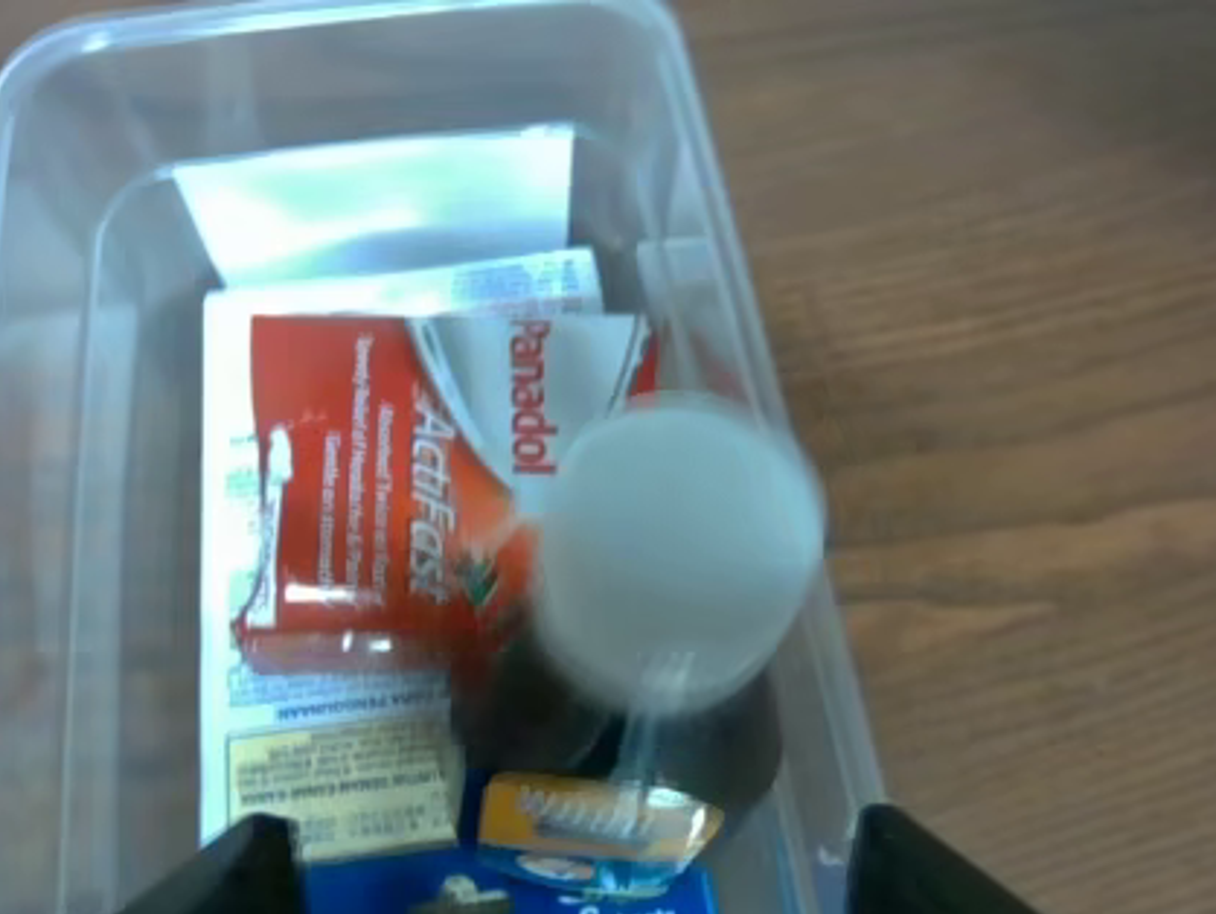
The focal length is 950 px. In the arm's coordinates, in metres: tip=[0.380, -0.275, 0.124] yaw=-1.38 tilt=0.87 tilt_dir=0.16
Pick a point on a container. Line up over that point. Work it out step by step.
Container: pixel (50, 775)
Where the gripper would land: (526, 898)
Gap right in the image ≈ -0.080 m
Gap up in the image ≈ 0.017 m
Image right, in the arm's axes = (cos(yaw), sin(yaw)) = (cos(-1.38), sin(-1.38)) = (0.190, -0.982)
Image up, in the arm's axes = (-sin(yaw), cos(yaw)) = (0.982, 0.190)
Move = gap right × image right + gap up × image up = -0.080 × (0.190, -0.982) + 0.017 × (0.982, 0.190) = (0.001, 0.082) m
Goal = tip + move = (0.380, -0.275) + (0.001, 0.082) = (0.381, -0.193) m
Length of the move = √(0.001² + 0.082²) = 0.082 m
Lined up before the move (within 0.02 m)? 0.082 ≥ 0.02, so no
